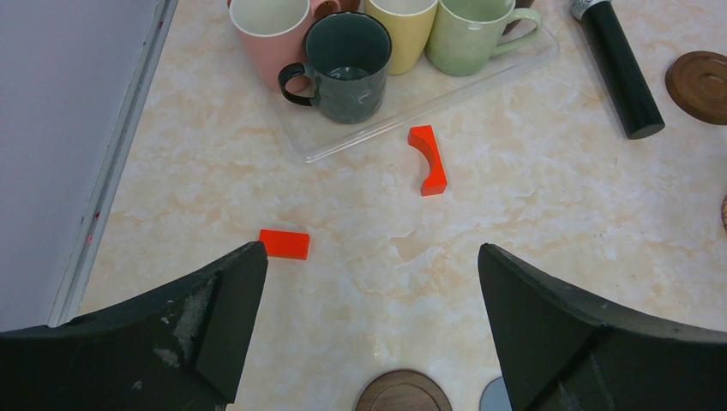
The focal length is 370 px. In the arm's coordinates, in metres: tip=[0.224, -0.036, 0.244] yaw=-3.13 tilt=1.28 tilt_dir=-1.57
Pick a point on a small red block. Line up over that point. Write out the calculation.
Small red block: pixel (286, 243)
Spot straight below the gripper: (363, 320)
Gap right in the image ≈ -0.079 m
Gap up in the image ≈ 0.074 m
Image right, in the arm's axes = (cos(yaw), sin(yaw)) = (cos(-3.13), sin(-3.13)) = (-1.000, -0.012)
Image up, in the arm's axes = (-sin(yaw), cos(yaw)) = (0.012, -1.000)
Move = gap right · image right + gap up · image up = -0.079 · (-1.000, -0.012) + 0.074 · (0.012, -1.000) = (0.080, -0.073) m
New position = tip + move = (0.224, -0.036) + (0.080, -0.073) = (0.304, -0.109) m
Length of the move = √(0.080² + (-0.073)²) = 0.108 m
Lined up already (within 0.02 m)? 0.108 ≥ 0.02, so no
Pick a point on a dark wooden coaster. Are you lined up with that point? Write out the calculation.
Dark wooden coaster: pixel (402, 390)
Spot straight below the gripper: (363, 320)
Gap right in the image ≈ 0.035 m
Gap up in the image ≈ -0.061 m
Image right, in the arm's axes = (cos(yaw), sin(yaw)) = (cos(-3.13), sin(-3.13)) = (-1.000, -0.012)
Image up, in the arm's axes = (-sin(yaw), cos(yaw)) = (0.012, -1.000)
Move = gap right · image right + gap up · image up = 0.035 · (-1.000, -0.012) + (-0.061) · (0.012, -1.000) = (-0.036, 0.061) m
New position = tip + move = (0.224, -0.036) + (-0.036, 0.061) = (0.188, 0.025) m
Length of the move = √((-0.036)² + 0.061²) = 0.071 m
Lined up (within 0.02 m)? 0.071 ≥ 0.02, so no
